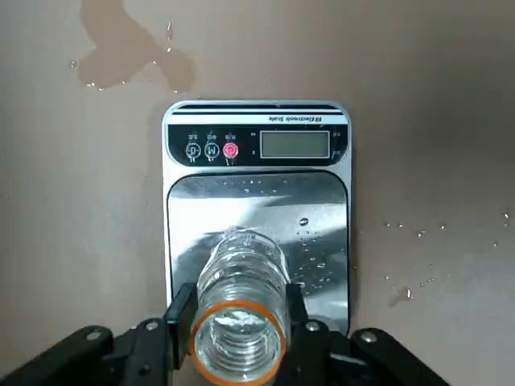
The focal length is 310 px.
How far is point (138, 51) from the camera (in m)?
0.257
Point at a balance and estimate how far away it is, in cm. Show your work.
Pixel: (263, 166)
Opposite edges: (164, 217), (350, 217)
Size in pixels = 350 - 164 = 186 px
True size: about 13.9 cm
Depth = focal length * true size / size in pixels = 310 * 13.9 / 186 = 23.2 cm
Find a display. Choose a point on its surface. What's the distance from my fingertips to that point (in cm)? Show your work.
Where the fingertips would meet: at (242, 298), depth: about 15.6 cm
Display: at (279, 144), depth: about 24.3 cm
Forward = object depth - fingertip depth = 24.3 - 15.6 = 8.7 cm
Right of the fingertips: about 2.4 cm
Down from the fingertips: about -9.2 cm
Total distance = sqrt(forward^2 + right^2 + down^2) = sqrt(8.7^2 + 2.4^2 + (-9.2)^2) = 12.9 cm
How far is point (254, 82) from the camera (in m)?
0.261
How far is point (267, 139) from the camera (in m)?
0.243
